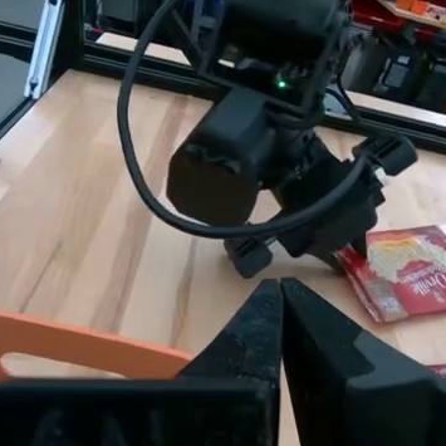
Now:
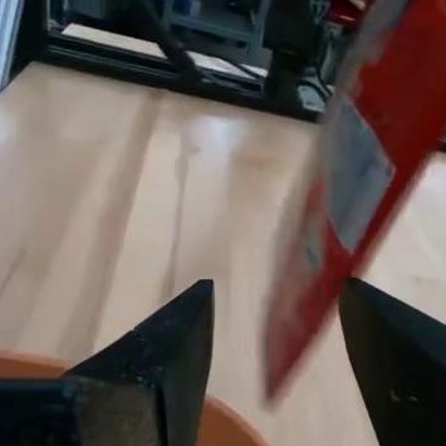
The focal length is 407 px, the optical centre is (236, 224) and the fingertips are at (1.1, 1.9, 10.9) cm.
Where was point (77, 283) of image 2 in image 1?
[106, 271]
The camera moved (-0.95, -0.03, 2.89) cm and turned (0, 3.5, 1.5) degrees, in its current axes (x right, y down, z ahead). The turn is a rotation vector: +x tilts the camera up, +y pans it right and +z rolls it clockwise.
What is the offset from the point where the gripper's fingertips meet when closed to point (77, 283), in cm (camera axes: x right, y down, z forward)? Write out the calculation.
Same point in image 1: (106, 271)
Lens distortion: small
Corrected for the turn = (106, 271) rotated by (0, -3.5, -1.5) degrees = (79, 276)
Shift in y = 276 - 283 = -7 px, too small to triangulate
Depth by eye ≈ 30.1 cm
Right of the camera = (x - centre x) * depth / focal length = (77 - 236) * 30.1 / 407 = -11.8 cm
Down from the camera = (y - centre y) * depth / focal length = (283 - 224) * 30.1 / 407 = 4.4 cm
From the fingertips = (right, down, depth) - fingertips = (-11.8, 4.4, 30.1) - (1.1, 1.9, 10.9) = (-12.9, 2.5, 19.2) cm
Between the fingers? no
